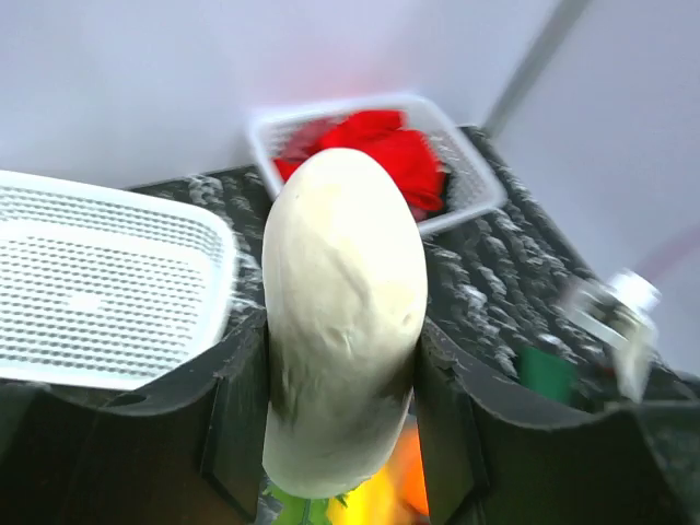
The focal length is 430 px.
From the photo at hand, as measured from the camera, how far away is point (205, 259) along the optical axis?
593 millimetres

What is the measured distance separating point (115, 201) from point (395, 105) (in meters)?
0.471

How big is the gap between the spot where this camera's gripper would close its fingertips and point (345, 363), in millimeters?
38

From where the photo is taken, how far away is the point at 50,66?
0.452 meters

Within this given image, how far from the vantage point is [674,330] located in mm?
736

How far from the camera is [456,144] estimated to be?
72.5 centimetres

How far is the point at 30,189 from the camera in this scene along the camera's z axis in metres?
0.528

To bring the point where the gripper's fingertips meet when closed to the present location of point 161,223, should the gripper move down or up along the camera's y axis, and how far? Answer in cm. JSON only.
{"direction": "up", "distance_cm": 7.6}

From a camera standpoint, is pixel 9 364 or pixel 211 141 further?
pixel 211 141

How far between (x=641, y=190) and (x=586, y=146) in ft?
0.412

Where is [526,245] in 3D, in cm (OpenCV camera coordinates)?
(32.0, -3.8, 77.6)

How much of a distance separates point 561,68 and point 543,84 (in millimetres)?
45

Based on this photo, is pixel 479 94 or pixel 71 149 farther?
pixel 479 94

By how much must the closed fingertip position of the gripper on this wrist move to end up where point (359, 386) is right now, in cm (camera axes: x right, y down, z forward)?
(0.4, 1.3, -3.4)

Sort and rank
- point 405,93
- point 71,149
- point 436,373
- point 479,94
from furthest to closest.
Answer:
point 479,94 > point 405,93 > point 71,149 > point 436,373

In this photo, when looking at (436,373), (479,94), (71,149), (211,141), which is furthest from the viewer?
(479,94)

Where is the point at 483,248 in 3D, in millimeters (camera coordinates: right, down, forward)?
(232, -31, 746)

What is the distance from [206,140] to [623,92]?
68.0 cm

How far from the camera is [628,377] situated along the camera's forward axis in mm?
271

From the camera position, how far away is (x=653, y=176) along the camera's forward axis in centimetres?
69.8

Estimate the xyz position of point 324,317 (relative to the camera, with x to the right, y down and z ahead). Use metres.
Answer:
(-0.007, 0.013, 0.108)

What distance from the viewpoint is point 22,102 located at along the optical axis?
0.470 metres

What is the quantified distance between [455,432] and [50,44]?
0.547 m

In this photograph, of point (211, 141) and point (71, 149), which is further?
point (211, 141)

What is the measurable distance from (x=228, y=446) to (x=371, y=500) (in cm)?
36.3

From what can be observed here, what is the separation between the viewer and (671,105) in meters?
0.651

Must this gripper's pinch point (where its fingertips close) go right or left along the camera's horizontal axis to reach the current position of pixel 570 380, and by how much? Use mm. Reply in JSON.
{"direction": "right", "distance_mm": 47}
